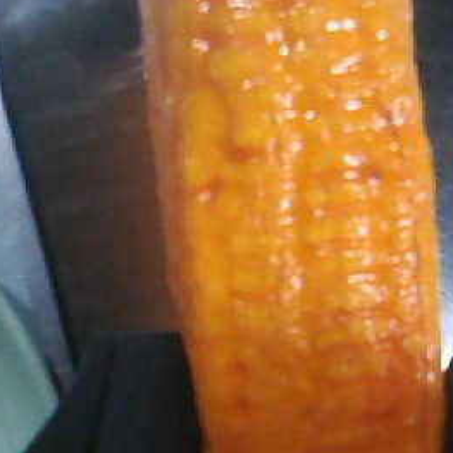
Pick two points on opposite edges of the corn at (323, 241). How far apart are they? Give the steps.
Actual span ~ 3.2 cm
Endpoints: (168, 255), (436, 231)
Span in pixels = sqrt((436 - 168)**2 + (255 - 231)**2) = 269 px
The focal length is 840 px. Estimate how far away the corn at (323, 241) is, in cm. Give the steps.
Depth = focal length * actual span / span in pixels = 840 * 3.2 / 269 = 10.0 cm
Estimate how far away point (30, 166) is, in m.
0.176
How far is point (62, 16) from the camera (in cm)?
18.0
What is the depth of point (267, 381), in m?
0.095
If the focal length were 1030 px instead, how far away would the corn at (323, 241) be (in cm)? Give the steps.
Depth = focal length * actual span / span in pixels = 1030 * 3.2 / 269 = 12.3 cm
